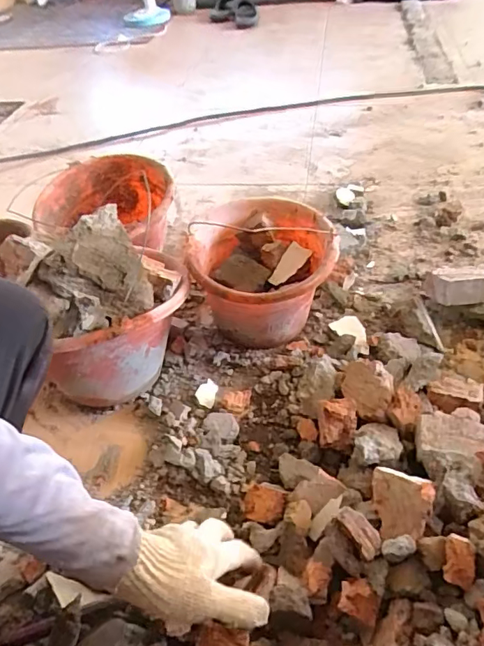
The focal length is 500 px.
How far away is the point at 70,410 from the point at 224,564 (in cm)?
38.9

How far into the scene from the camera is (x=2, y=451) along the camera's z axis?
343 mm

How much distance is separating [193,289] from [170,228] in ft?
0.815

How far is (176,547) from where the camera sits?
17.05 inches

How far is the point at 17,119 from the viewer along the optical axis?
68.57 inches

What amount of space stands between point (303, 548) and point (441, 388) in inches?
11.86

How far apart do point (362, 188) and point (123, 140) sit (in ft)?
2.326

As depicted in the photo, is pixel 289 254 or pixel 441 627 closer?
pixel 441 627

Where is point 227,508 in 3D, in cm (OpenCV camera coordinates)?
(-1.9, 22.9, 61.4)

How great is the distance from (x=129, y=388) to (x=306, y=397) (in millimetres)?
254

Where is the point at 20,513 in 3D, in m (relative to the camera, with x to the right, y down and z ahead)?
(-0.155, 0.133, 0.348)

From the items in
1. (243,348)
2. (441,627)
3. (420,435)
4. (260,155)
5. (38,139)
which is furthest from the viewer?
(38,139)

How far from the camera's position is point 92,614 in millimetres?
493

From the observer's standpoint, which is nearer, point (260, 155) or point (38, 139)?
point (260, 155)

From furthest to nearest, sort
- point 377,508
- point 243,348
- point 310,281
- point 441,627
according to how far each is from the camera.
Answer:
point 243,348, point 310,281, point 377,508, point 441,627

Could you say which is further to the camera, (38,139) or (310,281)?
(38,139)

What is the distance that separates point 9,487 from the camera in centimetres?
34.2

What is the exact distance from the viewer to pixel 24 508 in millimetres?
348

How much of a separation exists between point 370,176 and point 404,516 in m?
0.887

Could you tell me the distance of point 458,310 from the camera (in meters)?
0.787

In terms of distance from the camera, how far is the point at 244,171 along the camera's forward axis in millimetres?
1258

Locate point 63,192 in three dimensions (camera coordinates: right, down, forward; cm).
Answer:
(-34.0, -24.7, 94.4)

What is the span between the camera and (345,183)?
1.162 meters
